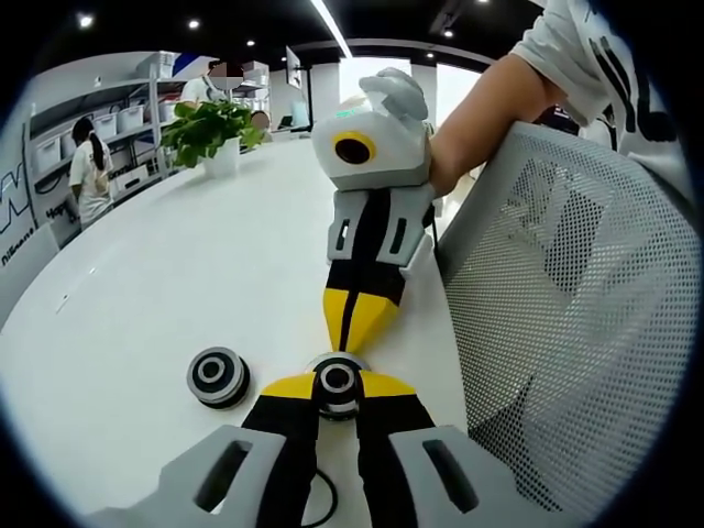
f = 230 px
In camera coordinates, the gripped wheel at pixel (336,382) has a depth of 0.12 metres.
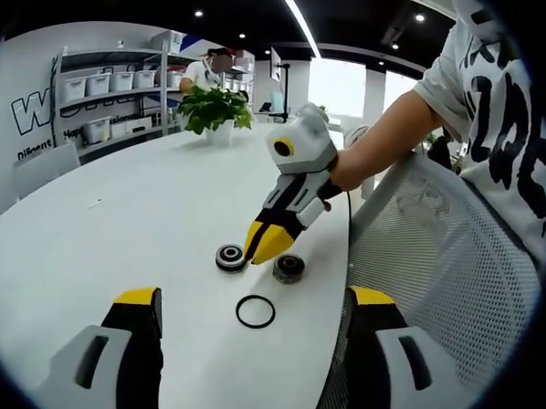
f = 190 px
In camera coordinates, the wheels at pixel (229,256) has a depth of 0.25 metres.
